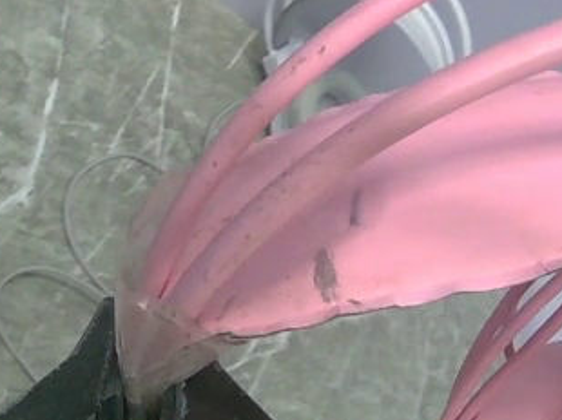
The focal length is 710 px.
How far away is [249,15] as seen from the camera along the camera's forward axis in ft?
2.210

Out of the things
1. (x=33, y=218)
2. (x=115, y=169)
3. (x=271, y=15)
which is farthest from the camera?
(x=271, y=15)

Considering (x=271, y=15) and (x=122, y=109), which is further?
(x=271, y=15)

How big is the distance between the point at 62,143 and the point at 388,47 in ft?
1.083

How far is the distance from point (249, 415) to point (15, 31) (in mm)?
480

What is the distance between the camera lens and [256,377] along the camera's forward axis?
0.597m

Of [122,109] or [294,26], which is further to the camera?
[294,26]

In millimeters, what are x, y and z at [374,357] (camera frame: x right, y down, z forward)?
(90, 146, 711)

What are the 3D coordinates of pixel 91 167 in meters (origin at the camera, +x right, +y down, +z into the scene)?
(-0.142, -0.032, 0.522)

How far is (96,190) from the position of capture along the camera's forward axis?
521 millimetres

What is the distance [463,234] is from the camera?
0.099 m

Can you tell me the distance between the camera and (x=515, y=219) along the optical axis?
0.100 metres

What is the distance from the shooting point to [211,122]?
620mm

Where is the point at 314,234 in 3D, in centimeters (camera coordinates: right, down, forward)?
(0.4, 0.4, 10.2)

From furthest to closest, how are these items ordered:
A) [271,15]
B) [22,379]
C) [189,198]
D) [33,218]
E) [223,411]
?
[271,15]
[33,218]
[22,379]
[189,198]
[223,411]

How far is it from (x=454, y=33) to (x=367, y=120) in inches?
20.13

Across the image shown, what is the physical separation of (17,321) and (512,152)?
1.358 feet

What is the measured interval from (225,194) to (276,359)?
52.4cm

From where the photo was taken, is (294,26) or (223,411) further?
(294,26)

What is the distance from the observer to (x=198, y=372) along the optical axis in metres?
0.101

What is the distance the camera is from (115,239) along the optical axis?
524 mm

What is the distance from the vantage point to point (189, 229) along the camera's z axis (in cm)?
10.9

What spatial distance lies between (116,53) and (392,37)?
0.849 feet
